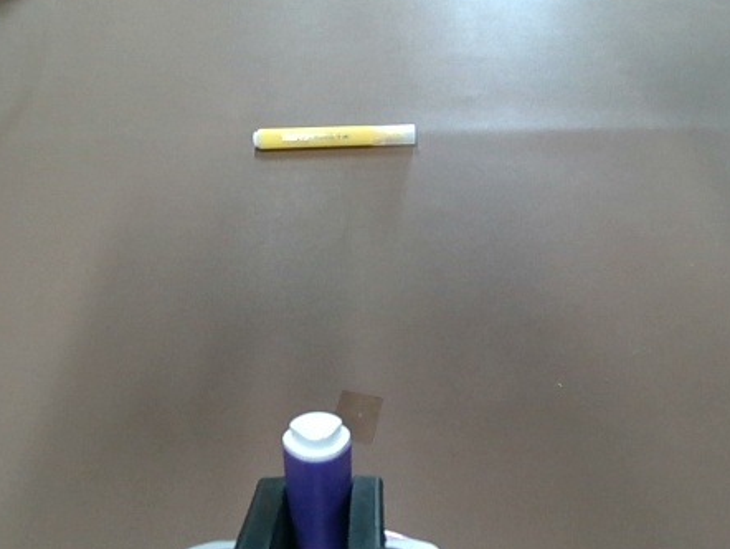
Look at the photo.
(1) distance from camera to point (101,405)? [cm]
Solution: 35.5
(2) How much more depth does point (483,47) have than point (504,528)? [cm]
Solution: 35.7
(3) Tell me the distance from the camera to point (182,161). [cm]
Solution: 52.2
(4) Would point (4,285) be more than 20cm from the camera in this shot? Write 1 for yes and 0 for no.
Solution: 1
(5) How far does point (291,214) lie from the point of view of this shot? [cm]
Solution: 47.1
(6) Range to point (336,248)? [cm]
Solution: 44.4
